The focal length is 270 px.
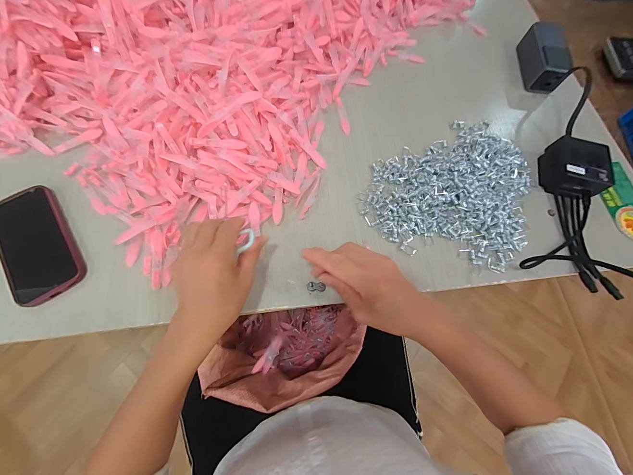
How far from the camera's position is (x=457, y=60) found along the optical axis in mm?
511

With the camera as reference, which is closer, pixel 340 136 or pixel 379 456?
pixel 379 456

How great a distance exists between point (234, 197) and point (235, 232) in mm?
98

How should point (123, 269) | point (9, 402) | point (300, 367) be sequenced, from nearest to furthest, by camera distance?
point (123, 269), point (300, 367), point (9, 402)

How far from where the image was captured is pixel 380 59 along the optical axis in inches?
19.84

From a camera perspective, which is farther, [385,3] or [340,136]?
[385,3]

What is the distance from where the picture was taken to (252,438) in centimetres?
40.4

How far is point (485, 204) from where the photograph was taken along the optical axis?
393 mm

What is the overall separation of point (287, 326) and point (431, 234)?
45.5 centimetres

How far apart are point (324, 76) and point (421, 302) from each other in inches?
15.88

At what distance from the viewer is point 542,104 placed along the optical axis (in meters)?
0.488

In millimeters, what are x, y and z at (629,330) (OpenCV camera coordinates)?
(1244, 367, 1058)

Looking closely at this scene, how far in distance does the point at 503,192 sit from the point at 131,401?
54.4cm

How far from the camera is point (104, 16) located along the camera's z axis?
37.9 cm

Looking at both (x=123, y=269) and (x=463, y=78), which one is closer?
(x=123, y=269)

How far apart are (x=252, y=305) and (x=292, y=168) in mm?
212

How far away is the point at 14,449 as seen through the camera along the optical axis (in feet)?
2.833

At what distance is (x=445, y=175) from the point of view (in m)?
0.411

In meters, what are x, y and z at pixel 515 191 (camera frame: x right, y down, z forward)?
(0.310, -0.072, 0.415)

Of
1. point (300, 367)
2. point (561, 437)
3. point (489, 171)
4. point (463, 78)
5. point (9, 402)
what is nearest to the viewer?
point (561, 437)

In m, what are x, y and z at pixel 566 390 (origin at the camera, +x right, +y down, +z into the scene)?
(0.930, 0.568, 0.991)

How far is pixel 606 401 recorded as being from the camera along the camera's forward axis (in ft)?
3.150

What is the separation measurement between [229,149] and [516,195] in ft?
1.448
